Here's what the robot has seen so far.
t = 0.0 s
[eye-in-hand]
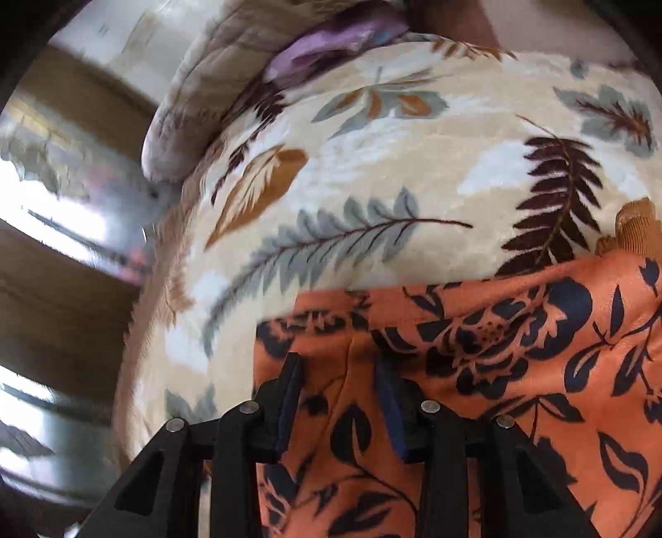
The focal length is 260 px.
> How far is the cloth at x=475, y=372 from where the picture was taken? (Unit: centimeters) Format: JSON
{"estimate_cm": 10.0}
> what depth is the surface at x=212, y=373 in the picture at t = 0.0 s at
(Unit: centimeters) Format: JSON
{"estimate_cm": 20.1}
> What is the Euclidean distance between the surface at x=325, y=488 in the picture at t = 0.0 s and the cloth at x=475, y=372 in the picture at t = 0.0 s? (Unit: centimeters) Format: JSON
{"estimate_cm": 8.6}
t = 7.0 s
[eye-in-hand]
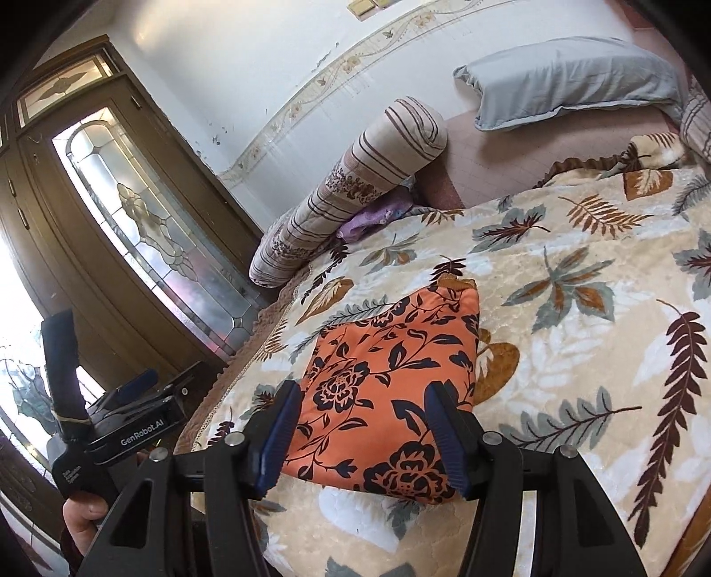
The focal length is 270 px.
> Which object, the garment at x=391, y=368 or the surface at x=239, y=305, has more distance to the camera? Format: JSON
{"estimate": "surface at x=239, y=305"}
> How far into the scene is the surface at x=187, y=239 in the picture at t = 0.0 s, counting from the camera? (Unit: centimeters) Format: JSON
{"estimate_cm": 34.0}
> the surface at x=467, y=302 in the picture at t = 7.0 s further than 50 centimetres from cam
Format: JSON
{"estimate": false}
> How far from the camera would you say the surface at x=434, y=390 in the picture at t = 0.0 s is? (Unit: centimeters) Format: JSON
{"estimate_cm": 10.3}
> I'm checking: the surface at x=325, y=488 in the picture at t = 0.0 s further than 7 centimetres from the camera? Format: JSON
{"estimate": true}
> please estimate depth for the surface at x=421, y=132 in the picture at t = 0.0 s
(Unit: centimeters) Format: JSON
{"estimate_cm": 17.3}
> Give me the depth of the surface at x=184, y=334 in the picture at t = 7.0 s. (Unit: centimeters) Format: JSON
{"estimate_cm": 90.9}
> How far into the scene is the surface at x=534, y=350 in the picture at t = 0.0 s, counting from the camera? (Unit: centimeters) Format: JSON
{"estimate_cm": 9.1}
